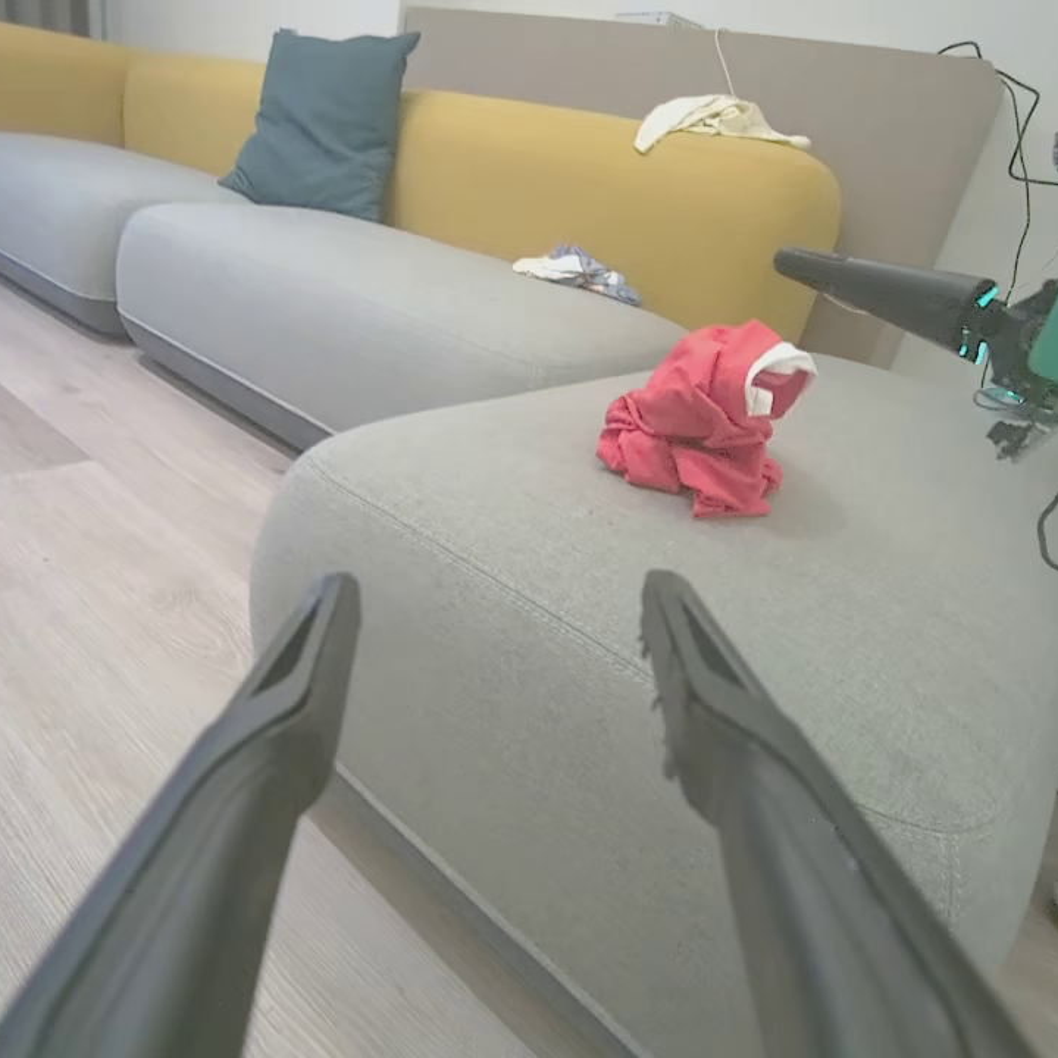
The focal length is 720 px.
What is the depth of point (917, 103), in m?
1.329
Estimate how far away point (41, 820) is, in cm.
60.4
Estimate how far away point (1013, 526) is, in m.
0.621
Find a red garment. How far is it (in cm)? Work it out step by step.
Pixel: (684, 438)
Edge pixels: (680, 490), (729, 328)
Span in pixels = √((729 − 680)² + (490 − 328)²) = 169 px
Real span ≈ 12.4 cm
Depth = focal length × real span / span in pixels = 720 × 12.4 / 169 = 52.8 cm
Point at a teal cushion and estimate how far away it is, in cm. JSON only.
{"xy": [319, 149], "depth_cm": 173.8}
